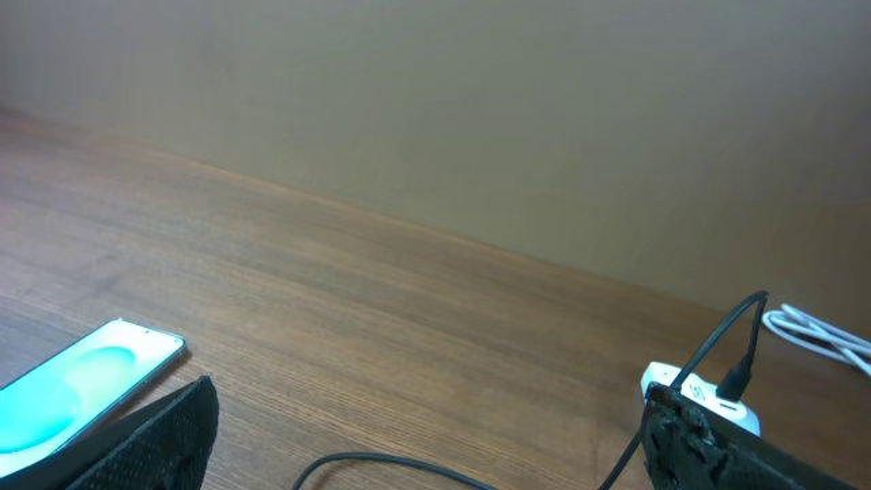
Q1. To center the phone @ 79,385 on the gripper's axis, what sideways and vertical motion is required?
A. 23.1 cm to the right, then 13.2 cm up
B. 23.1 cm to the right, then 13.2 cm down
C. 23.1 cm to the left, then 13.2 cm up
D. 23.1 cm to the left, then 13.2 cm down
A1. D.

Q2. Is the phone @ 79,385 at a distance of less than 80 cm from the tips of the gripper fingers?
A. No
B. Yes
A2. B.

